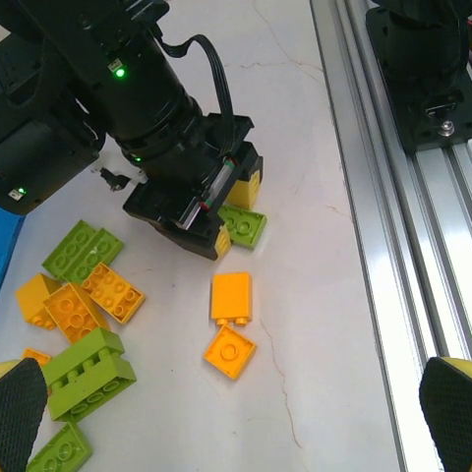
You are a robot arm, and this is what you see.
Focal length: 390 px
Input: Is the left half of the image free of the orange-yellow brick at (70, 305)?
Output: no
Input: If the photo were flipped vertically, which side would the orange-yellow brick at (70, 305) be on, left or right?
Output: left
